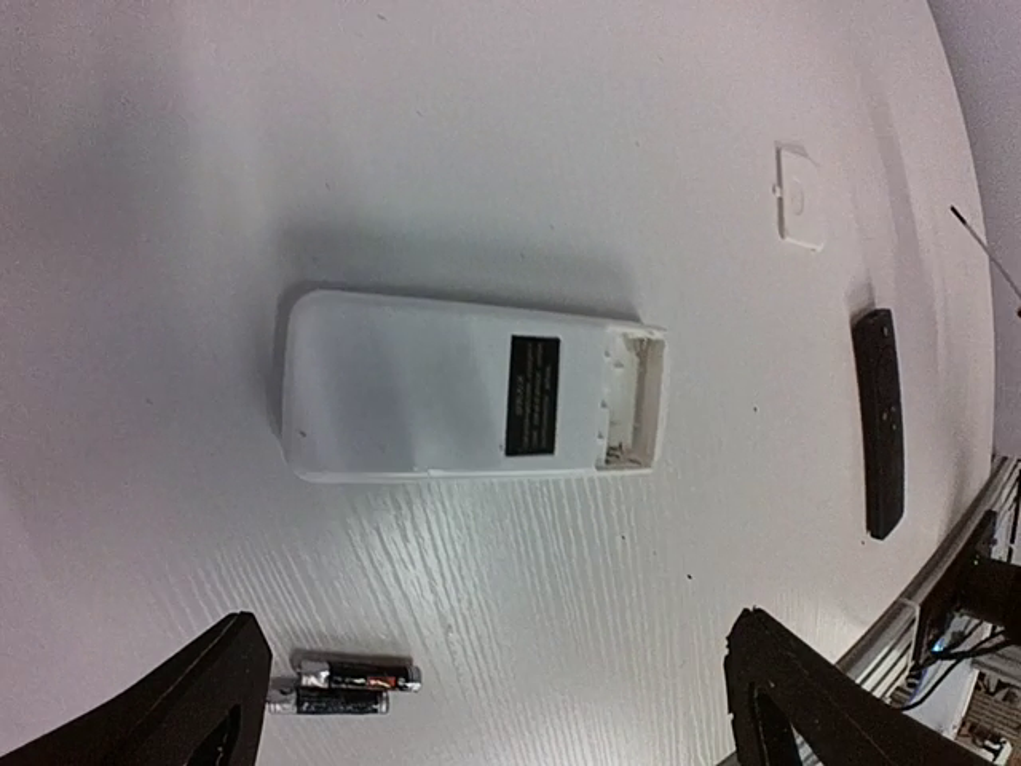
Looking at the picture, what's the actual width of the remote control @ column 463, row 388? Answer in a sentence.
For the remote control @ column 463, row 388, the width is 5.1 cm.
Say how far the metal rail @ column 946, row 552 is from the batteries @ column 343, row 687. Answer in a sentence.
Measured in 3D, the distance from the metal rail @ column 946, row 552 to the batteries @ column 343, row 687 is 53.3 cm.
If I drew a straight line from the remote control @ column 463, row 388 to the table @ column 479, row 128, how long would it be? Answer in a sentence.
The Euclidean distance from the remote control @ column 463, row 388 to the table @ column 479, row 128 measures 9.0 cm.
